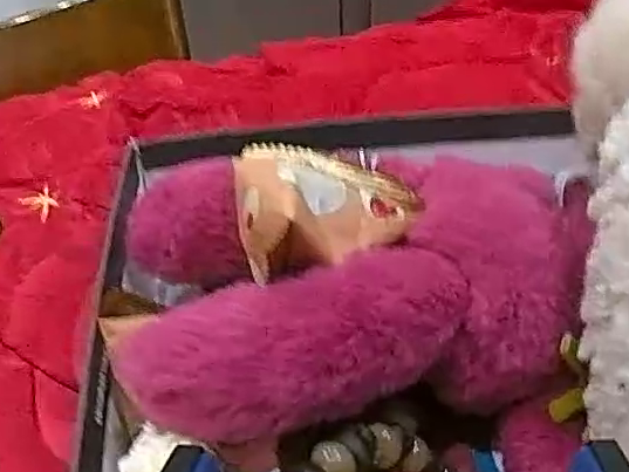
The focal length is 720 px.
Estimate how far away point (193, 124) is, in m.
0.351
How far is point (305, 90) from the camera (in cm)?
38.0
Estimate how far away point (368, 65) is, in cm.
40.4
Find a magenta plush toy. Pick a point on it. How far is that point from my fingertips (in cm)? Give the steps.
Where the fingertips would meet: at (396, 455), depth ≈ 13.1 cm
Magenta plush toy: at (471, 306), depth ≈ 18.1 cm
Ahead = object depth - fingertip depth = 18.1 - 13.1 = 5.0 cm
Right of the fingertips ≈ 1.9 cm
Down from the fingertips ≈ -2.5 cm
Straight-line distance = sqrt(ahead^2 + right^2 + down^2) = sqrt(5.0^2 + 1.9^2 + (-2.5)^2) = 5.9 cm
